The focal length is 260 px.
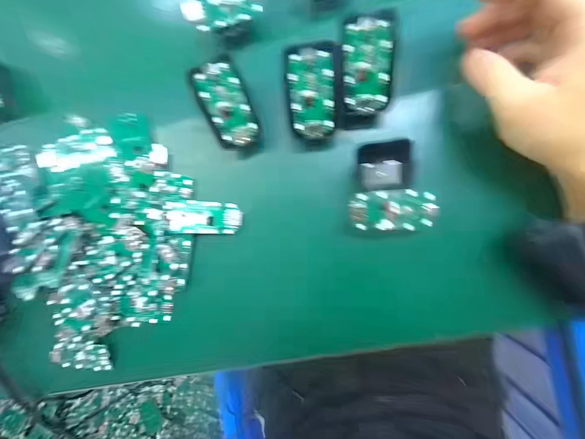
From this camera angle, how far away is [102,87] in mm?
803

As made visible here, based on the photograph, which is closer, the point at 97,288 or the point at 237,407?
the point at 97,288

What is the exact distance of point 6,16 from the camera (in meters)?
0.58

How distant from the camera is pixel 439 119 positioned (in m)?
0.25

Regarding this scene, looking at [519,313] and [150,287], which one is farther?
[150,287]

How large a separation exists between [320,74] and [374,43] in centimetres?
4.5

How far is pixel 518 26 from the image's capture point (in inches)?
7.51

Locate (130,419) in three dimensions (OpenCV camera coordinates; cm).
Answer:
(-28.6, 35.3, 45.8)

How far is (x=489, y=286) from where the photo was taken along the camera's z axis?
0.22 m

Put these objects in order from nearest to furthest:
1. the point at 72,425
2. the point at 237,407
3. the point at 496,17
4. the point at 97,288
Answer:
1. the point at 496,17
2. the point at 97,288
3. the point at 237,407
4. the point at 72,425

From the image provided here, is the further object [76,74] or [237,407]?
[76,74]

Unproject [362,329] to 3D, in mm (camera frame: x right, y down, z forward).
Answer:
(74, 115, 272)

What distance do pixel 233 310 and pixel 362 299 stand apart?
13.6cm

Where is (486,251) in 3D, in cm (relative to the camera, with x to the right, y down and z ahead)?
(16.7, 2.8, 22.3)

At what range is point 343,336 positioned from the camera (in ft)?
0.89

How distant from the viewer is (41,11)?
2.117 feet

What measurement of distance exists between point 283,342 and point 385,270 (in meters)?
0.13

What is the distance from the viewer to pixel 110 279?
251 millimetres

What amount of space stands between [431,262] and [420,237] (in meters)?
0.03

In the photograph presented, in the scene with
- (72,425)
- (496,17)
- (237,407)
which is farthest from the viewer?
(72,425)

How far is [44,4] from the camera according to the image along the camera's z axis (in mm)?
643

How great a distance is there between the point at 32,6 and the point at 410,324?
3.398 ft
